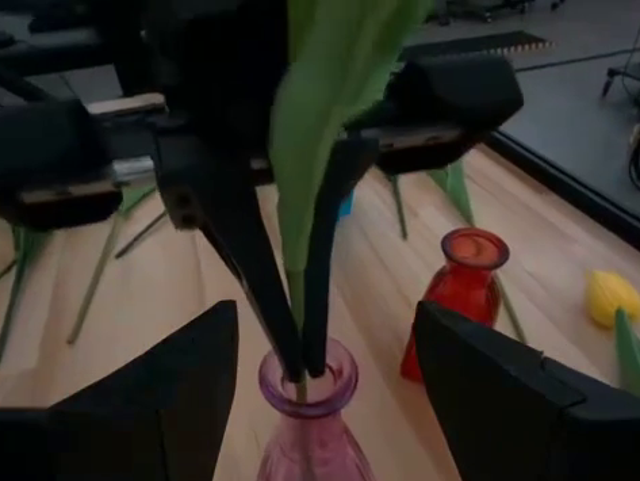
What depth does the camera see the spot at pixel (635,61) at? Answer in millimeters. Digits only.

2883

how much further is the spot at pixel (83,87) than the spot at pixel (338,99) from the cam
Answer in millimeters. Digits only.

832

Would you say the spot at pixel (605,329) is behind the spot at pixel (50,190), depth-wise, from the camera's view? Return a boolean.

true

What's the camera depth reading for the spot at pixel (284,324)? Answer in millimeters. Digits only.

145

